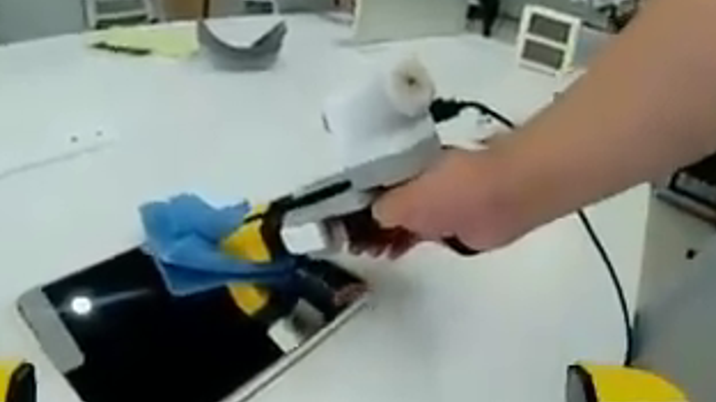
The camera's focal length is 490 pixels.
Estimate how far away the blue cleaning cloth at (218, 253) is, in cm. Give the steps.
Physical size: about 6.6 cm
Endpoints: (211, 205), (223, 285)
Size in pixels = sqrt((223 - 211)^2 + (285 - 205)^2) = 81 px
Depth = focal length * physical size / size in pixels = 490 * 6.6 / 81 = 39.9 cm
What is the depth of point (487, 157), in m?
0.29
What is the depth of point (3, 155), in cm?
50.3
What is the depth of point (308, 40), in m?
1.25
